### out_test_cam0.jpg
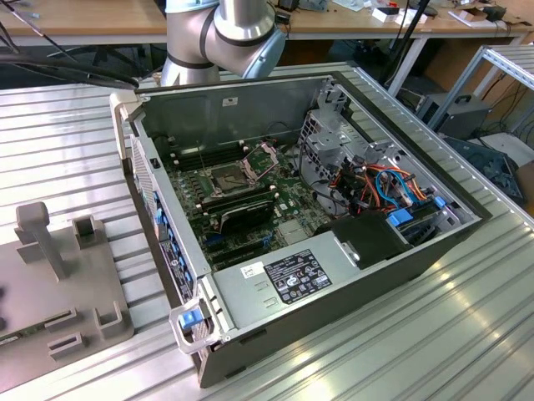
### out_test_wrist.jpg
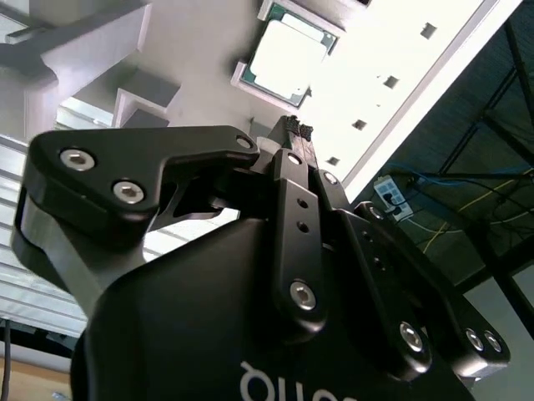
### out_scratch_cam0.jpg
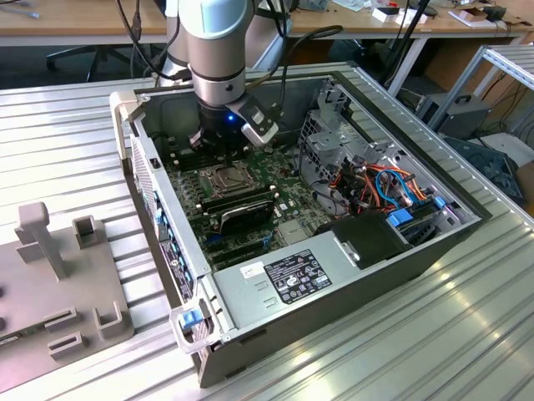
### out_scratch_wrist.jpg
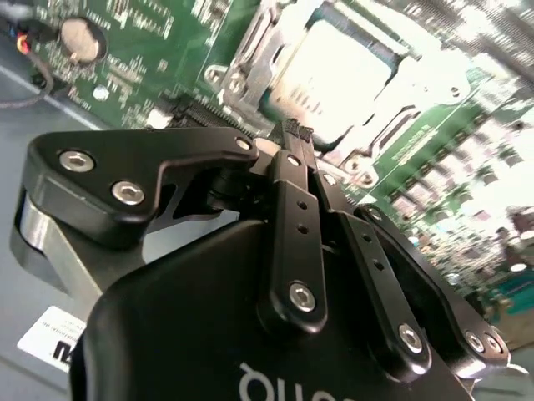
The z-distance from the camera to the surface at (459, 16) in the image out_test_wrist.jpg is 22.0 cm.
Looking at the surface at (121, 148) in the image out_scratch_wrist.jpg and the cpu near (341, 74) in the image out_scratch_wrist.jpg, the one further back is the cpu near (341, 74) in the image out_scratch_wrist.jpg.
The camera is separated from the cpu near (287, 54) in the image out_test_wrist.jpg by 22.0 cm.
